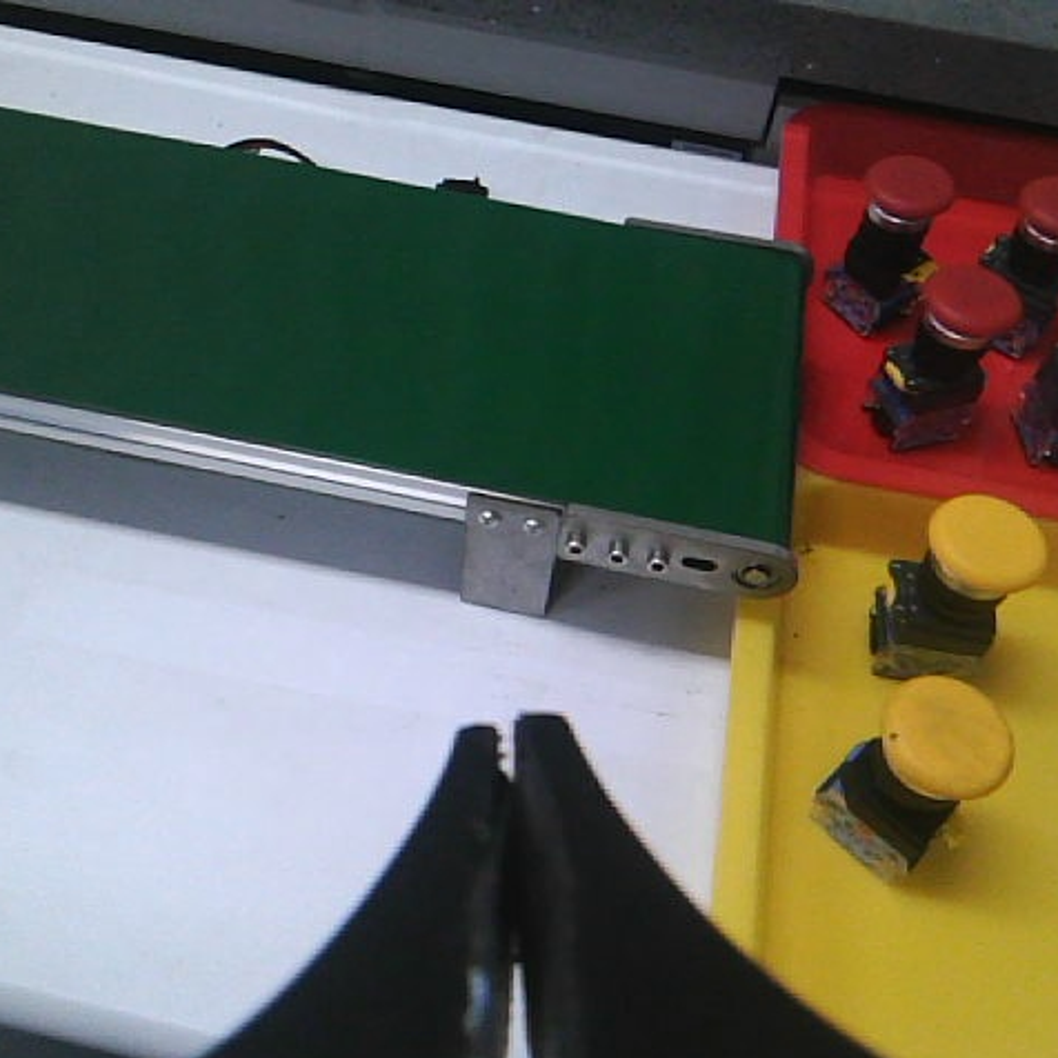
which of the red button @ (912, 187) and the yellow tray @ (1054, 939) does the camera see from farther away
the red button
2.4 inches of clearance, enough for the red button @ (912, 187)?
yes
Is the yellow button @ (945, 734) nearer the camera than the small metal bracket @ (512, 534), or is it the reverse?
the yellow button
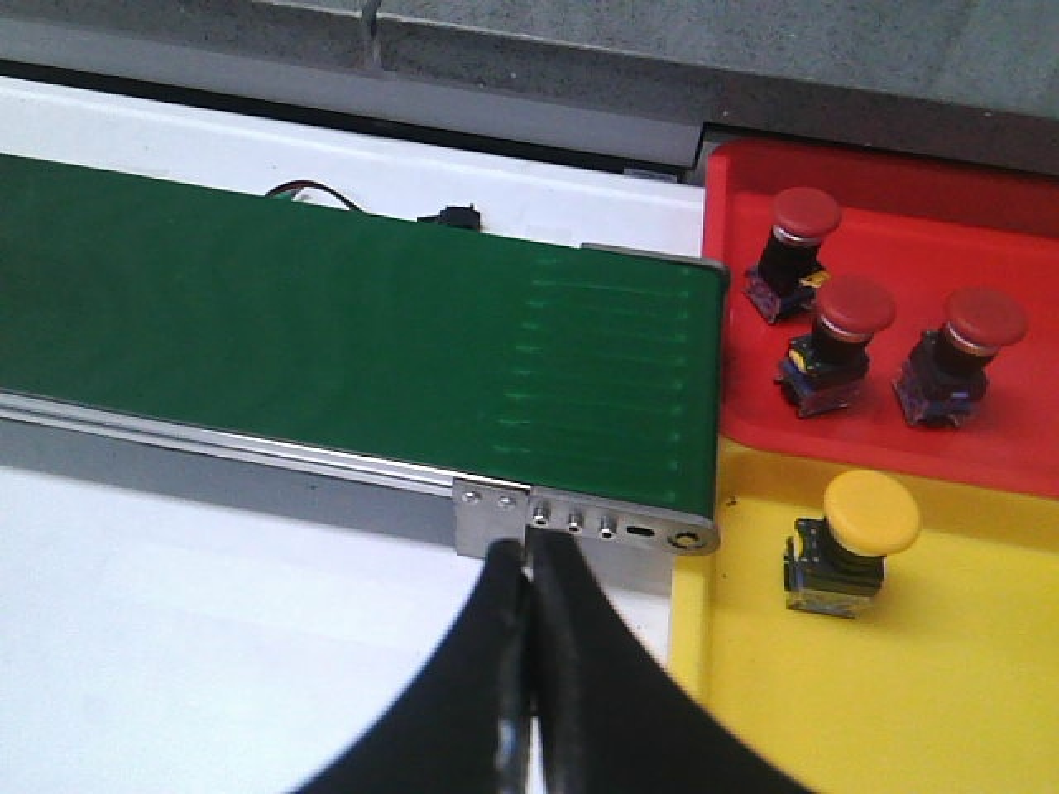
which of the red tray @ (929, 227) and the small metal bracket @ (490, 508) does the camera see from farther away
the red tray
Is the yellow tray @ (929, 693) nearer the camera than the red button @ (806, 214), or is it the reverse?
the yellow tray
